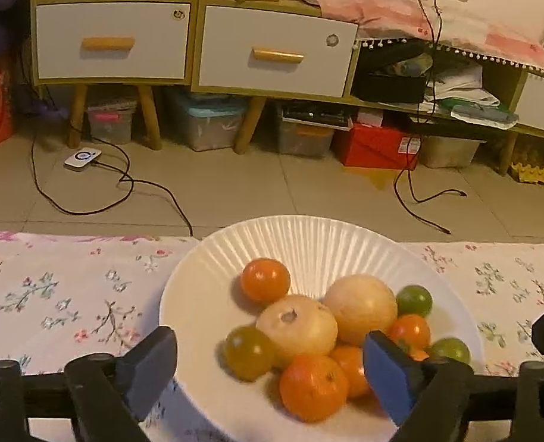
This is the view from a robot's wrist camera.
The spot at (x=209, y=299) lies at roughly 28.2 cm from the camera.
The floral cloth at pixel (x=46, y=299) lies at roughly 28.7 cm from the camera.
The white ribbed plate at pixel (x=313, y=240) lies at roughly 34.3 cm from the camera.
The spot at (x=509, y=240) lies at roughly 105.2 cm from the camera.
The spot at (x=233, y=400) lies at roughly 22.3 cm from the camera.
